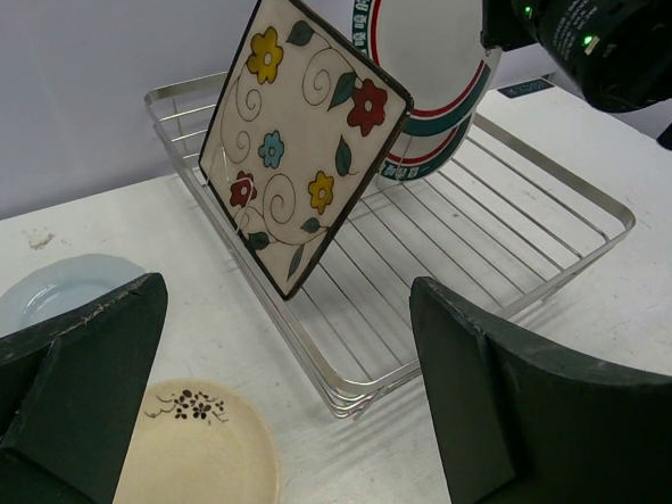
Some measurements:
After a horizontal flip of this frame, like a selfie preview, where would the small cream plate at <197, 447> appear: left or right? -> Right
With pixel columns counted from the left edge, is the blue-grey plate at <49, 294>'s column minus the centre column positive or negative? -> Negative
